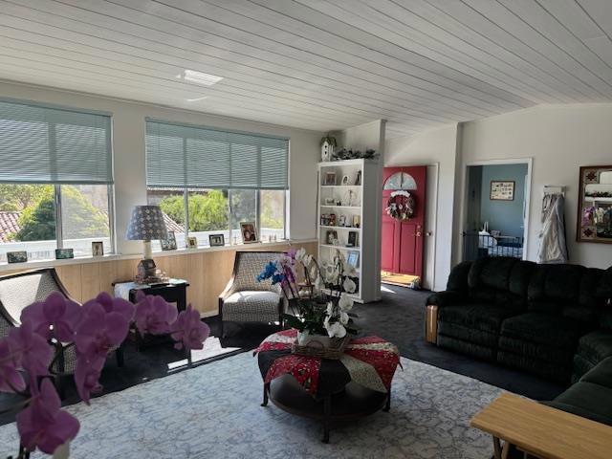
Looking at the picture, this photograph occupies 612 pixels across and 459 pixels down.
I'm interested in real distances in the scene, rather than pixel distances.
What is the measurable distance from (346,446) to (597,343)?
2052 mm

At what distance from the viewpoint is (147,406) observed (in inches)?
120

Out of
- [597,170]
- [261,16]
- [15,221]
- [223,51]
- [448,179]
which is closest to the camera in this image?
[261,16]

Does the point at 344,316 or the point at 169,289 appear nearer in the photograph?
the point at 344,316

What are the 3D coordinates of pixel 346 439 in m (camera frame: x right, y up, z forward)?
(0.25, -1.32, 2.68)

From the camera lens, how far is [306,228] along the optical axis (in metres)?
6.38

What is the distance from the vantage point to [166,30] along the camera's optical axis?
9.29 ft

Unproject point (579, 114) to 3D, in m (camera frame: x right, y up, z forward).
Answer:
(3.38, 1.42, 5.27)

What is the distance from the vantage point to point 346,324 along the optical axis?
290 cm

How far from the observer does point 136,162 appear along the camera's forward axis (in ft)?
14.9

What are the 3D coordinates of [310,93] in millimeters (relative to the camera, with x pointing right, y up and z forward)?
(45, 1437, 4508)

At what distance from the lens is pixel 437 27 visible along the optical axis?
9.58 ft

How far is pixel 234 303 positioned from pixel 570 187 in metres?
4.36

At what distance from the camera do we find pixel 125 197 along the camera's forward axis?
4.48 m

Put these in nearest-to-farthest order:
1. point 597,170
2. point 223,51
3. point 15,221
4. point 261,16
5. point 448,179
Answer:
point 261,16
point 223,51
point 15,221
point 597,170
point 448,179

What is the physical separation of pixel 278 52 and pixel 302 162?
2.88 m

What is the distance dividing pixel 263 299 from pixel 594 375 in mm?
2848

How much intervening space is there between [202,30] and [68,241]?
2583 mm

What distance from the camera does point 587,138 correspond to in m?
5.23

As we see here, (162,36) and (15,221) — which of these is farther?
(15,221)

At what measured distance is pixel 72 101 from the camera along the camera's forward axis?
404 centimetres

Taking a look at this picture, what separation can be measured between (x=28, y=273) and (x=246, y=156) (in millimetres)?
2811

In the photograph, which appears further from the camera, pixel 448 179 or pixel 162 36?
pixel 448 179
